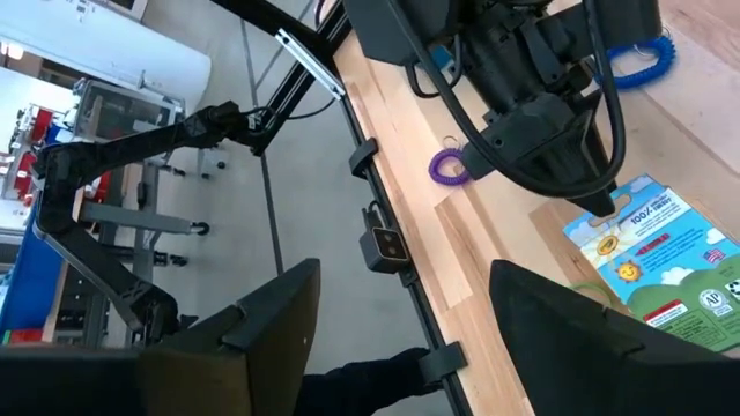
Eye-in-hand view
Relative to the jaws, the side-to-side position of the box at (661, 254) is one hundred eighty-four millimetres right.
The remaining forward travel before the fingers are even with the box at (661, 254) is one hundred twenty-six millimetres.
